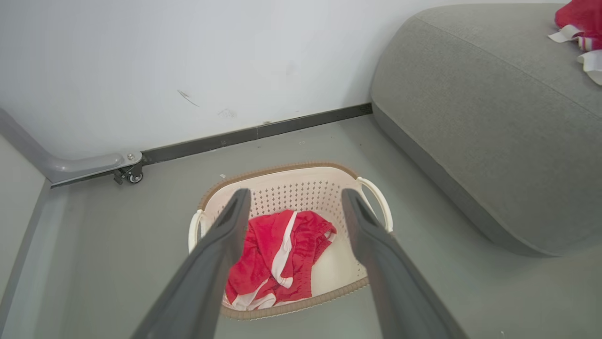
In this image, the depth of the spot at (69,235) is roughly 19.5 in.
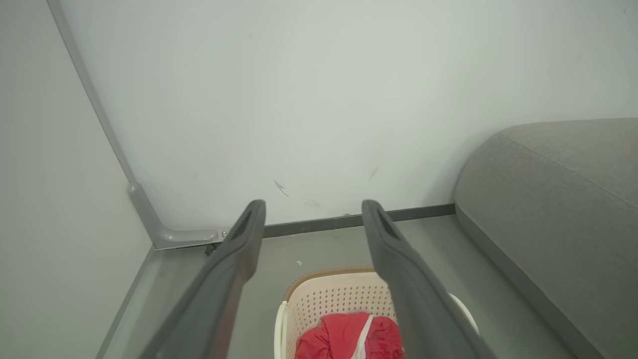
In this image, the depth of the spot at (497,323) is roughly 20.6 in.
